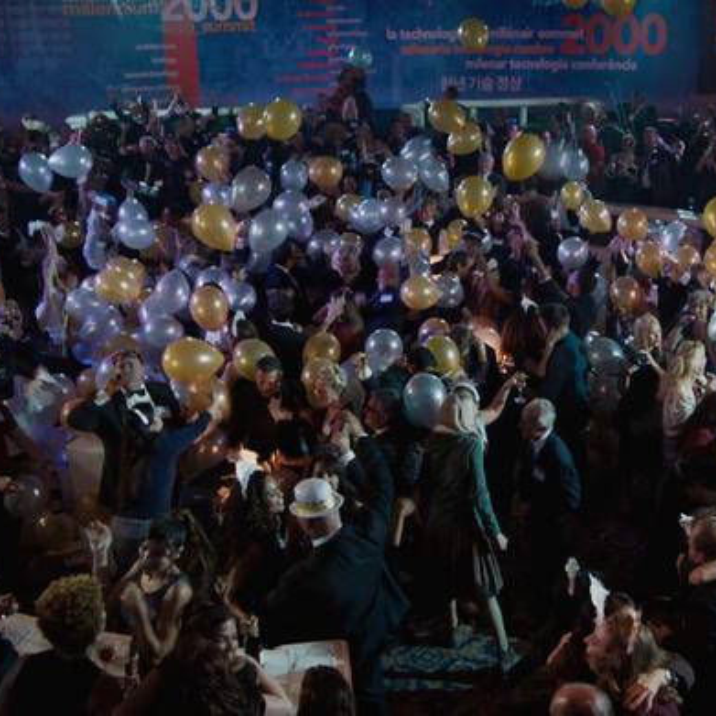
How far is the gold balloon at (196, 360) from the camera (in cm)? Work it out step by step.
Edge pixels: (161, 360), (225, 360)
Actual size ≈ 32.0 cm
Apparent size = 225 − 161 = 64 px
Focal length ≈ 940 px
Depth = focal length × actual size ÷ apparent size = 940 × 32.0 ÷ 64 = 470.0 cm
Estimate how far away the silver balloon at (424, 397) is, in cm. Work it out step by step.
Edge pixels: (424, 372), (425, 429)
Actual size ≈ 25.0 cm
Apparent size = √((425 − 424)² + (429 − 372)²) = 57 px
Depth = focal length × actual size ÷ apparent size = 940 × 25.0 ÷ 57 = 412.3 cm
